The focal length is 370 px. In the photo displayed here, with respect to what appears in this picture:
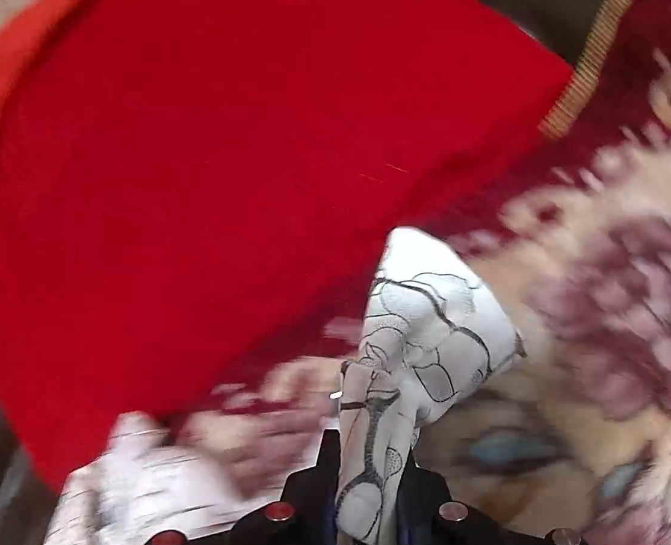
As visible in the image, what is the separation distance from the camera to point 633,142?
21.3 centimetres

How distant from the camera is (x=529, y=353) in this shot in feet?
0.520

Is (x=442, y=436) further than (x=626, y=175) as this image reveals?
No

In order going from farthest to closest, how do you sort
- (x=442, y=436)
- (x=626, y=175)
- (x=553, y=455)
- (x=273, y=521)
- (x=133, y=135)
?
(x=133, y=135), (x=626, y=175), (x=442, y=436), (x=553, y=455), (x=273, y=521)

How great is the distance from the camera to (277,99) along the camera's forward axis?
30.3 cm

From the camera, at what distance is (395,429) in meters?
0.096

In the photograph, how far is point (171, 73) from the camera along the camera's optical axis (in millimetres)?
276

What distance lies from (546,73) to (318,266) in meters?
0.339

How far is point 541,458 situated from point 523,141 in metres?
0.281

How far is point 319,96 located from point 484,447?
302 mm

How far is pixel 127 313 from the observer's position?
322 millimetres

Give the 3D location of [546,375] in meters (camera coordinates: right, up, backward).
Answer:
(0.097, -0.044, -0.145)

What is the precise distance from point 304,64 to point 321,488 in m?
0.328

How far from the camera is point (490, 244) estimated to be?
0.745 ft

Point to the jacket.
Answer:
(414,340)

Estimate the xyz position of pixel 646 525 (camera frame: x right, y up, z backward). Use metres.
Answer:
(0.115, -0.087, -0.074)

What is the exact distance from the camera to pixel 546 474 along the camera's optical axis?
11.4 cm

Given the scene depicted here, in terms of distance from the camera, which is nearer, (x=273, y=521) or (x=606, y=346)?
(x=273, y=521)
